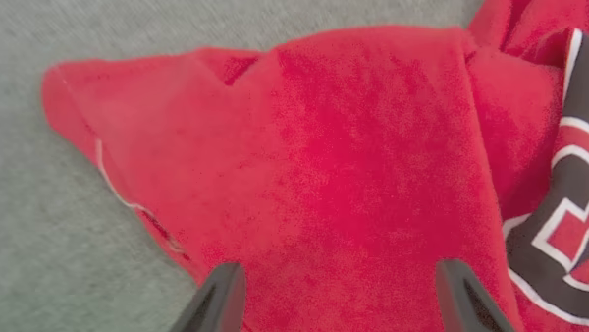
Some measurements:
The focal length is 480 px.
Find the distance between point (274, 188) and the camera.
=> Approx. 0.156 m
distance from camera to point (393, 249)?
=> Approx. 0.150 m
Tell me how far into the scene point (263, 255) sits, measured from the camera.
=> Approx. 0.152 m
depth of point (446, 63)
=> Approx. 0.144 m
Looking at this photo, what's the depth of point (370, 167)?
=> Approx. 0.154 m
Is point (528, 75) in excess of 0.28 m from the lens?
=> No
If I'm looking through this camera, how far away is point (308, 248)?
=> Approx. 0.153 m
